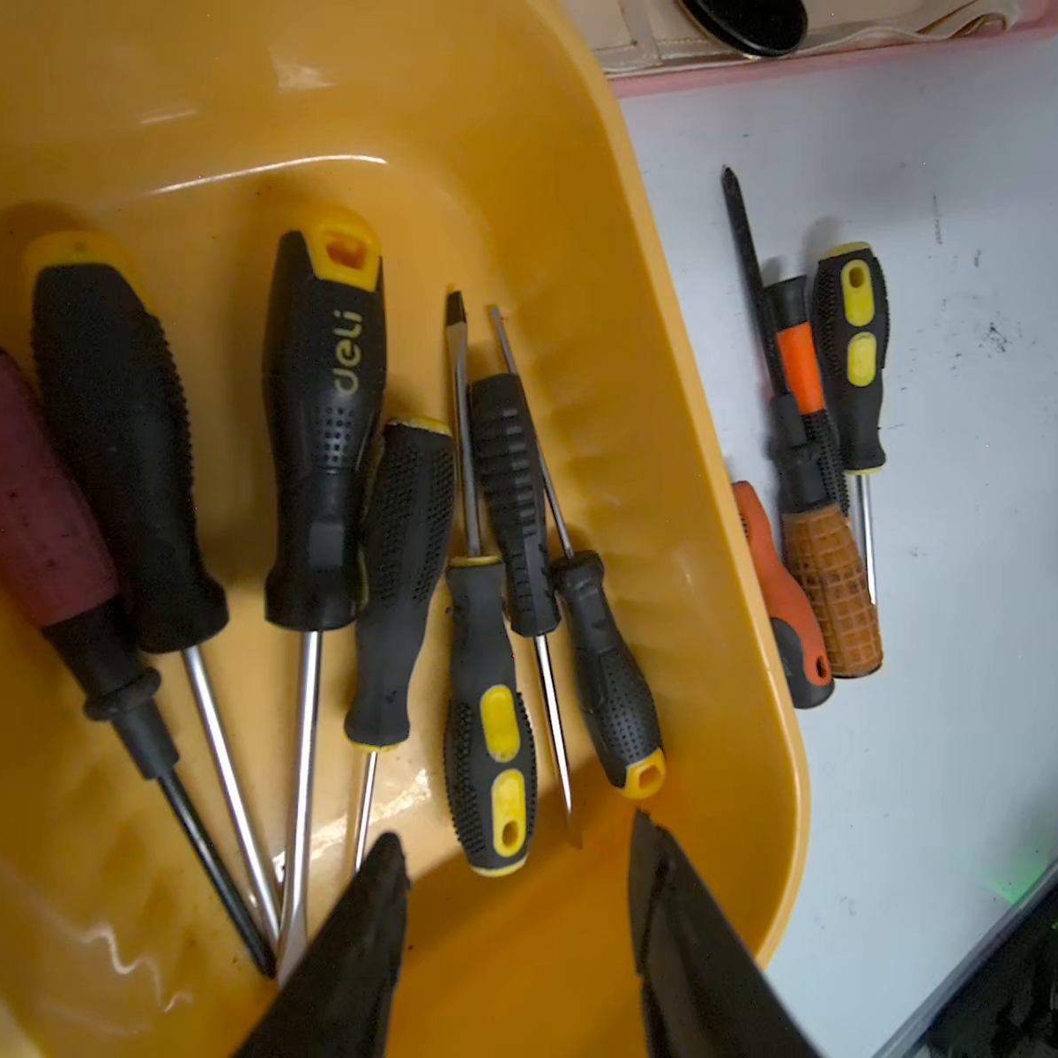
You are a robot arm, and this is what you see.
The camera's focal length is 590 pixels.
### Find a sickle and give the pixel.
can't see any sickle

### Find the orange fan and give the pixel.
not in view

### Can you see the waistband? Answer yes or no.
no

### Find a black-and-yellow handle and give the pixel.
(x=494, y=733)

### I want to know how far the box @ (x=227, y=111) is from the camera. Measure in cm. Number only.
13.5

